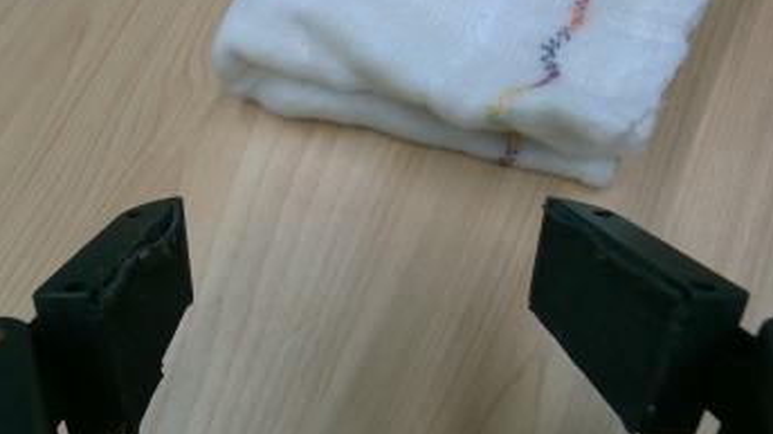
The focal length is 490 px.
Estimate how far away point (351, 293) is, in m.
0.148
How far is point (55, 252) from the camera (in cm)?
18.2
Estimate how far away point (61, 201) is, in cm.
19.1
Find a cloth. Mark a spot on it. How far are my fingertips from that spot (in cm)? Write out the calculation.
Where the fingertips would meet: at (372, 268), depth ≈ 11.2 cm
Cloth: at (508, 66), depth ≈ 13.3 cm
Forward = object depth - fingertip depth = 13.3 - 11.2 = 2.1 cm
Right of the fingertips ≈ 4.0 cm
Down from the fingertips ≈ -5.4 cm
Total distance = √(forward² + right² + down²) = √(2.1² + 4.0² + (-5.4)²) = 7.0 cm
